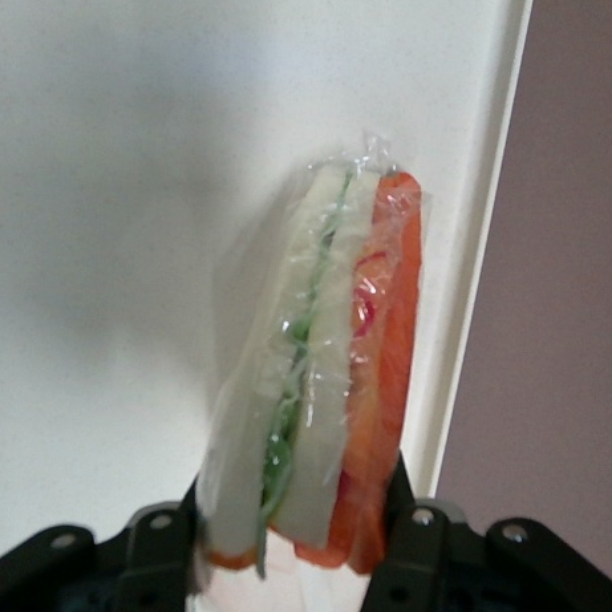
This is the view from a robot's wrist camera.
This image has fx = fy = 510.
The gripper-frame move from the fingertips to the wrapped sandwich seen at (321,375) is one centimetre to the right, four centimetres up and three centimetres back.
